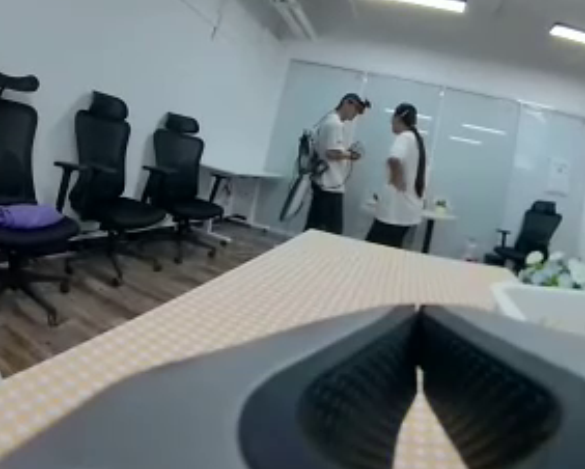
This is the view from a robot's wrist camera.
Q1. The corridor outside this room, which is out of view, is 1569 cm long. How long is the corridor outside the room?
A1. The corridor is 1569 cm long.

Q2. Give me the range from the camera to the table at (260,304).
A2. 64 centimetres

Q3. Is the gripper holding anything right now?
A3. No, there is nothing visible between its fingers.

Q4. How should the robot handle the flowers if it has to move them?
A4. Grip them gently and avoid squeezing the blooms, as they could be crushed or bent.

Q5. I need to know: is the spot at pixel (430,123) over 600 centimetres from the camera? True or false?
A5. False

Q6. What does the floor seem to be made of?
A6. Wood or wood-look planks

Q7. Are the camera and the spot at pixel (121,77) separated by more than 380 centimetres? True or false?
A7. False

